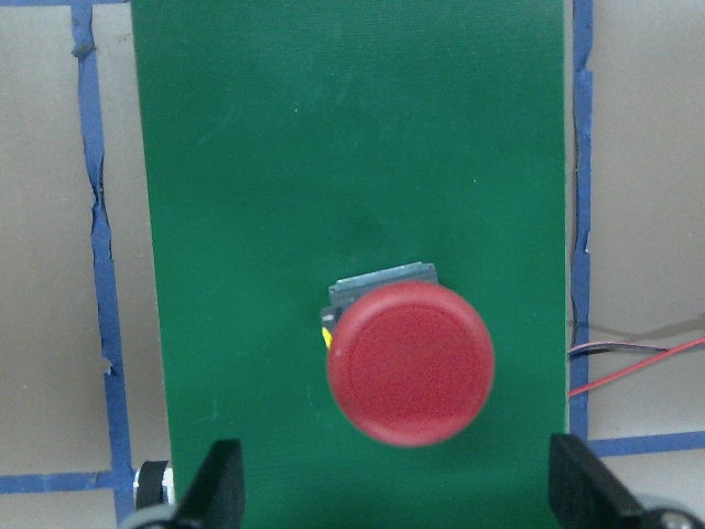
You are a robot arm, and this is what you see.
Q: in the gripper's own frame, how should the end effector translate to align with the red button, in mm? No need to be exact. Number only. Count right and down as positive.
4, -35
